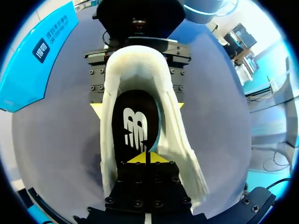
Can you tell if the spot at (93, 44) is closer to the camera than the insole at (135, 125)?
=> no
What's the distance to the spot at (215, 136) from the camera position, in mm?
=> about 184 mm
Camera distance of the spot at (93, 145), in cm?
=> about 14.3 cm
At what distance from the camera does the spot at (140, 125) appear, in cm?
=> about 11.2 cm
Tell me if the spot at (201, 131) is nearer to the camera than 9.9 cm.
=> no
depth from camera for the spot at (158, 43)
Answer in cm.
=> about 8.8 cm
